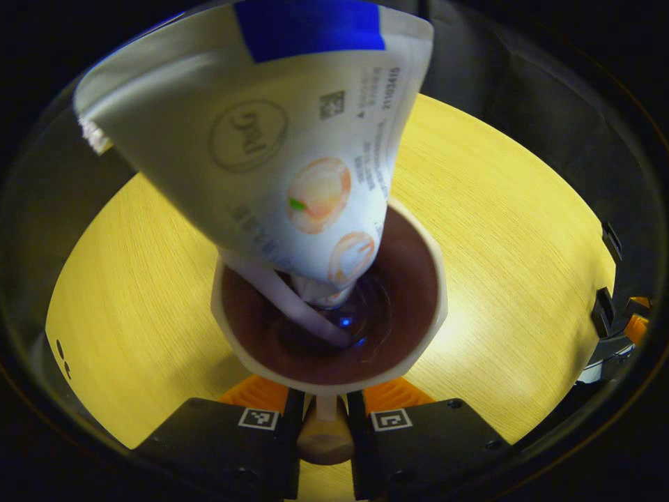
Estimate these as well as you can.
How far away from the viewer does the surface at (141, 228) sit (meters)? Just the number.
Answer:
0.191
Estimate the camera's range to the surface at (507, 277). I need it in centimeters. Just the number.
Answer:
15.9
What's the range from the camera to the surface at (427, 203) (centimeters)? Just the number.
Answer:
19.0
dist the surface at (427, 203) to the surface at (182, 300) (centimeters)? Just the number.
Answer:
24.3
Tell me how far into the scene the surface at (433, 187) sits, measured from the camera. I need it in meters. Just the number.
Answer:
0.198
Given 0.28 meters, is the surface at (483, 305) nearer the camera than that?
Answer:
Yep
